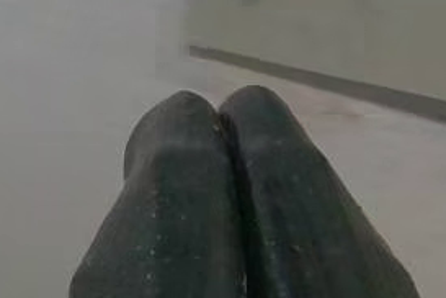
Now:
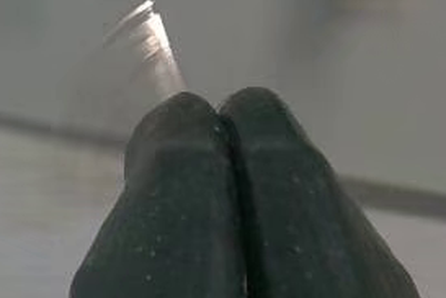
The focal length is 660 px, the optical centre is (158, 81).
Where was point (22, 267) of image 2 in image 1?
hidden
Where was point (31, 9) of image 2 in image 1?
out of view
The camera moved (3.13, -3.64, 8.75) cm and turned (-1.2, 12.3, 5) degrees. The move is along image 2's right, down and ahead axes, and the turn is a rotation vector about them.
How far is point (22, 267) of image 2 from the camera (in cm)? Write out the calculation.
Same point in image 1: hidden, so can't triangulate
Estimated depth ≈ 30.5 cm
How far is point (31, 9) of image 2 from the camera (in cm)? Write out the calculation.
Same point in image 1: out of view, so can't triangulate
Estimated depth ≈ 25.9 cm
